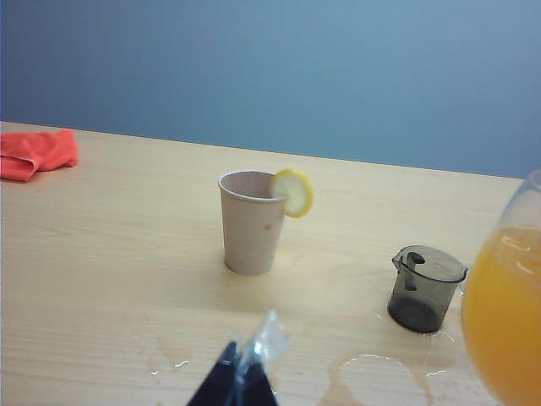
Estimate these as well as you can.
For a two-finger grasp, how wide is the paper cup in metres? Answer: 0.060m
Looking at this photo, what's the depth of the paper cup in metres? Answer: Somewhere near 0.363m.
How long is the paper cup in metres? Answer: Estimated 0.110m.
